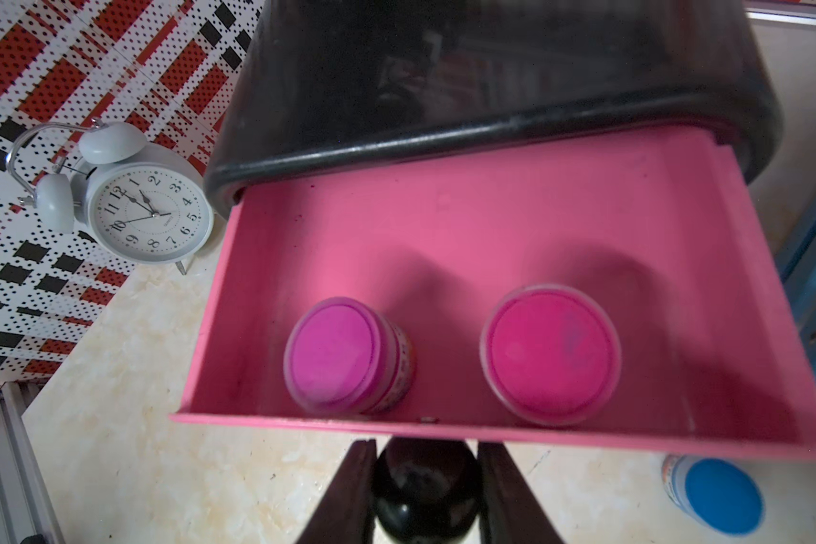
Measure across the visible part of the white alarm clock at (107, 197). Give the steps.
Actual size: about 10.2 cm
Edges: (92, 236), (135, 127)
Size in the image = sqrt((135 - 92)^2 + (236 - 127)^2) = 117 px
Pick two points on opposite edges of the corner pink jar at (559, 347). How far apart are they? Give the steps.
Actual size: about 3.2 cm
Edges: (499, 397), (603, 311)
Size in the image = sqrt((603 - 499)^2 + (397 - 311)^2) = 135 px
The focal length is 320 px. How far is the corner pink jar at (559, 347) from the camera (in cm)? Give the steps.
Distance = focal length * actual size / size in the image = 320 * 3.2 / 135 = 7.6 cm
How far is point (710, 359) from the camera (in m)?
0.098
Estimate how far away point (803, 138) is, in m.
0.229
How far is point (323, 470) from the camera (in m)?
0.259
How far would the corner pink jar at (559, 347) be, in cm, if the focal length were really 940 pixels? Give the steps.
Distance = focal length * actual size / size in the image = 940 * 3.2 / 135 = 22.3 cm
